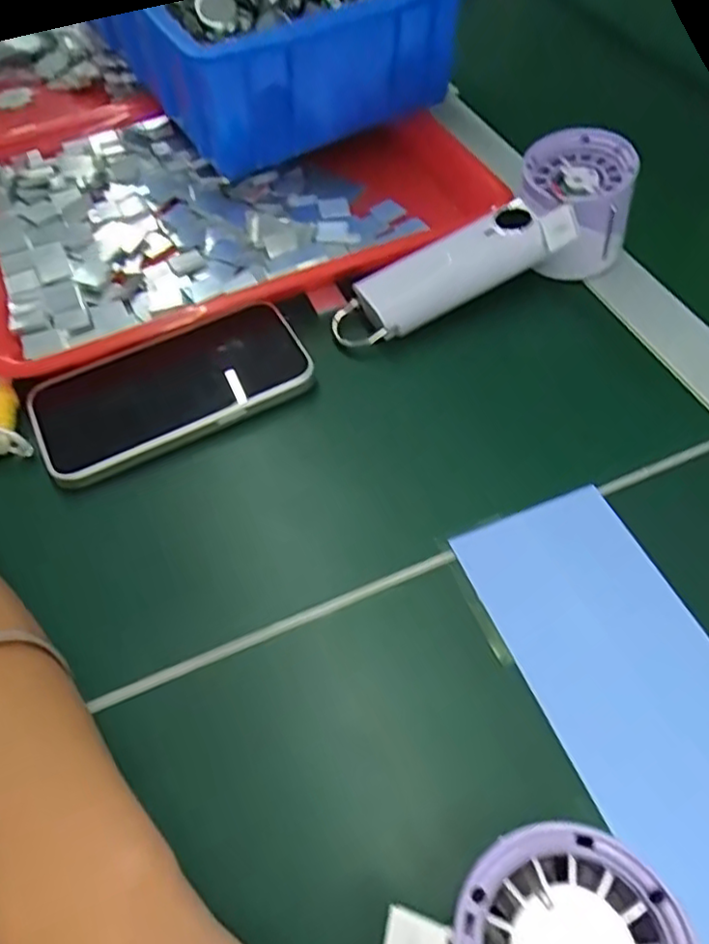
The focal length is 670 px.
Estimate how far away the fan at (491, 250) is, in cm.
40.6
